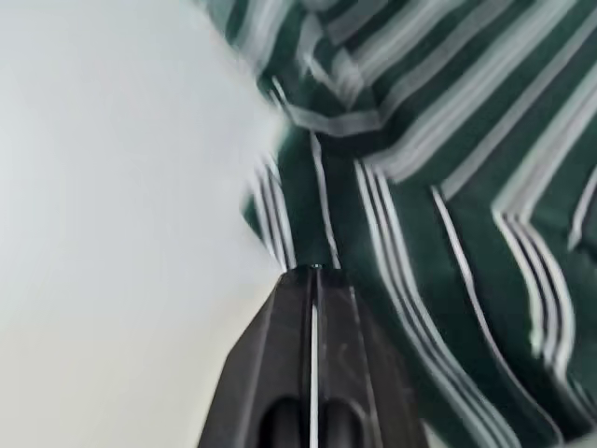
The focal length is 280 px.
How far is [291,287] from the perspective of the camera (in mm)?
77

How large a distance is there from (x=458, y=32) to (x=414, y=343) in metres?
0.15

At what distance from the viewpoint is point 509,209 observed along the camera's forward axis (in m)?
0.12

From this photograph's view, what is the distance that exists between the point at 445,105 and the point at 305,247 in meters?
0.10

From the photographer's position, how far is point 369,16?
0.470 feet

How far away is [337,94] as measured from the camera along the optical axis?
0.14 m

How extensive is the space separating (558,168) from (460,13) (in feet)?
0.29

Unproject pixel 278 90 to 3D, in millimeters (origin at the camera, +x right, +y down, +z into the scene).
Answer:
(-12, -72, 134)

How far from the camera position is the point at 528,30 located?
0.450ft

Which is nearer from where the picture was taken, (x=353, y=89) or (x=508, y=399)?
(x=508, y=399)

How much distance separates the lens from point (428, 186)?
12.8cm

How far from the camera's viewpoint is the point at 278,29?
0.14m

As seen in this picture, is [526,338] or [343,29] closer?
[526,338]

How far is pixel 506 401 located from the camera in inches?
4.28

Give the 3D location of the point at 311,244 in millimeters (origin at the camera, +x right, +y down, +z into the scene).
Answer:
(3, 1, 116)

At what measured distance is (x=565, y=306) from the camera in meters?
0.11

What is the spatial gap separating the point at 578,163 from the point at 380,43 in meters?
0.11

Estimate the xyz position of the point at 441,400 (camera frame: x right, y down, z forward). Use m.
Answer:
(0.052, 0.060, 0.108)

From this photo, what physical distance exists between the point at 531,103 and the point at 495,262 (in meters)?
0.08
